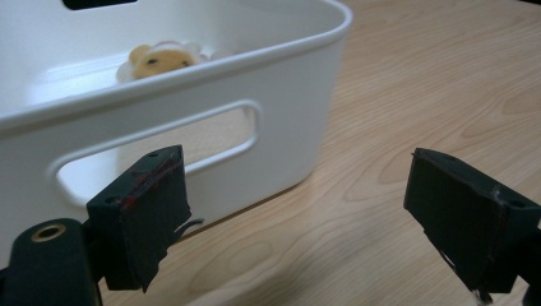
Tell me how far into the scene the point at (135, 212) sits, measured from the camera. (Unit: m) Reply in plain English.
The z-distance from the camera to the point at (135, 212) is 0.07 metres.
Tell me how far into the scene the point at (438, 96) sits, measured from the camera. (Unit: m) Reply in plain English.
The z-distance from the camera to the point at (438, 96) is 0.25 metres.
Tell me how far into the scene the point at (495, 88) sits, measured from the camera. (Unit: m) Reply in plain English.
The z-distance from the camera to the point at (495, 88) is 0.26 metres.
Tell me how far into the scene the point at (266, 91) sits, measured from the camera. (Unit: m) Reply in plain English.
The z-distance from the camera to the point at (266, 91) is 0.11 metres.
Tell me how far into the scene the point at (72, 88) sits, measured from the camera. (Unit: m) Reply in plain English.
The z-distance from the camera to the point at (72, 88) is 0.26 metres.
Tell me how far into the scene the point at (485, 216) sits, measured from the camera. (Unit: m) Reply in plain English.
The z-distance from the camera to the point at (485, 216) is 0.07 metres.
